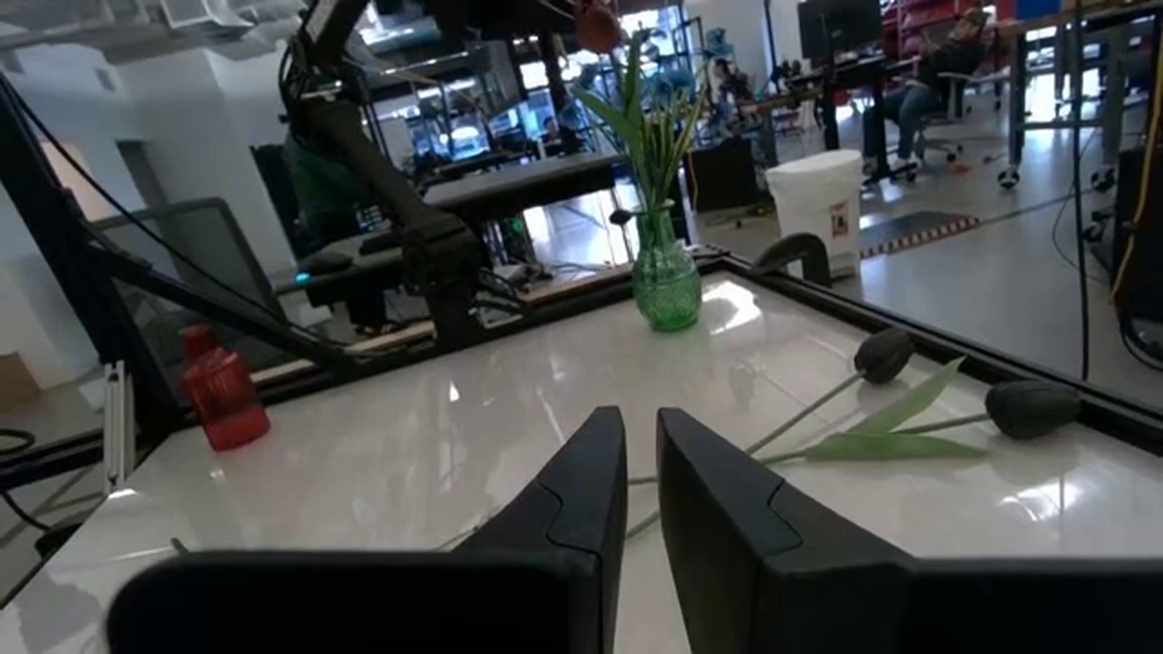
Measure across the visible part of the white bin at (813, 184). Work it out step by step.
Real size ≈ 40.4 cm
Opposite edges: (778, 214), (858, 214)
Size in the image = 858 − 778 = 80 px
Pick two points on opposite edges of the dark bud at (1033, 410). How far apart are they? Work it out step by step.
Real size ≈ 3.4 cm
Opposite edges: (1033, 382), (1033, 438)
Size in the image = 438 − 382 = 56 px
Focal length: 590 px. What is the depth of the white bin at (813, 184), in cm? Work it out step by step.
Depth = focal length × real size ÷ size in the image = 590 × 40.4 ÷ 80 = 297.9 cm
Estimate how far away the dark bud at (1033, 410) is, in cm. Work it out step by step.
Depth = focal length × real size ÷ size in the image = 590 × 3.4 ÷ 56 = 35.8 cm
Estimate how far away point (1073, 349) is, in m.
1.997
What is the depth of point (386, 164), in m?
0.732
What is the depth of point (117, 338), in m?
0.646
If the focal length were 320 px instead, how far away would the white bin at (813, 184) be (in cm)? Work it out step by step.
Depth = focal length × real size ÷ size in the image = 320 × 40.4 ÷ 80 = 161.6 cm
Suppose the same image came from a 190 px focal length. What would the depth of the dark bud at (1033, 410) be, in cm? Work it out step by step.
Depth = focal length × real size ÷ size in the image = 190 × 3.4 ÷ 56 = 11.5 cm
